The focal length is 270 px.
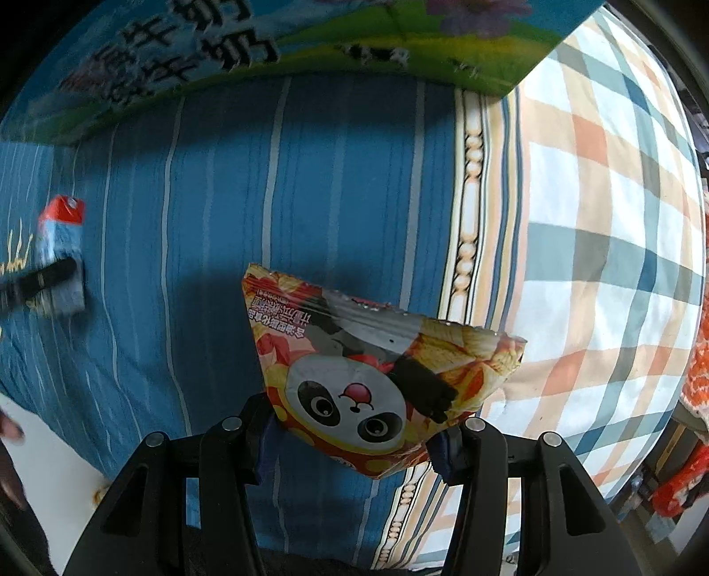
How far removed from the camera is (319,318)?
74 mm

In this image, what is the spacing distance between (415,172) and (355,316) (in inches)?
3.67

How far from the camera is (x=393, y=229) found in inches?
5.17

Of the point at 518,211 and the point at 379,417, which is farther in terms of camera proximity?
the point at 518,211

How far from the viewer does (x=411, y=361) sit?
6.4 centimetres

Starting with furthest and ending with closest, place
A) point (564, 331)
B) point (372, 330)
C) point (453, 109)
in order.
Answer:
1. point (564, 331)
2. point (453, 109)
3. point (372, 330)

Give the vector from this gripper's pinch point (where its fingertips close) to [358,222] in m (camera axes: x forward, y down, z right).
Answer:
(0.002, -0.075, 0.002)

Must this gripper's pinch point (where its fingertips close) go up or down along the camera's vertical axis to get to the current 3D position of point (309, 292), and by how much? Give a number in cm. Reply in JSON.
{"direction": "up", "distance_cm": 3.9}

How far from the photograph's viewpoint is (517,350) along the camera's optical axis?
0.201 feet

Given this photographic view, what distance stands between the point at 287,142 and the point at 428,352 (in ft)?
0.410

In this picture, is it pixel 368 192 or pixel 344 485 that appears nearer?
pixel 368 192

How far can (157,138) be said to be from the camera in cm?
12.2

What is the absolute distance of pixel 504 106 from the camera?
11.2 centimetres

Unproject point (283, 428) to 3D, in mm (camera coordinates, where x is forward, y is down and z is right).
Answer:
(88, 46, -25)

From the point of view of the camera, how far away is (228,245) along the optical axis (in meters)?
0.136

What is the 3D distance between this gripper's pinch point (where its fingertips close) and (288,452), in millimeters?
88

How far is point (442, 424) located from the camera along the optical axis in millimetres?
66

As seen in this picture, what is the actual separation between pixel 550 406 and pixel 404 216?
0.557ft

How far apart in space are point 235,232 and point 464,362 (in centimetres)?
12.7

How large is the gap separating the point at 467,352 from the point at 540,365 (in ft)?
0.418

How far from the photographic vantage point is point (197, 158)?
0.413ft

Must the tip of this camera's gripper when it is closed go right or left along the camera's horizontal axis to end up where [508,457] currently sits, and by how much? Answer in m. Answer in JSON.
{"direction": "right", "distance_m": 0.043}

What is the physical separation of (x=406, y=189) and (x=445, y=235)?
3.0cm

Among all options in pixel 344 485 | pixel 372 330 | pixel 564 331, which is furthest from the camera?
pixel 344 485

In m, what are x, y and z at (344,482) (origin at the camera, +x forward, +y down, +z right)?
(0.168, 0.133, -0.005)

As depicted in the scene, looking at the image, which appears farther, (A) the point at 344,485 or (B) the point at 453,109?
(A) the point at 344,485

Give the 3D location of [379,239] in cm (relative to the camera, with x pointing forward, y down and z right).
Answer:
(13.3, -3.0, 1.3)
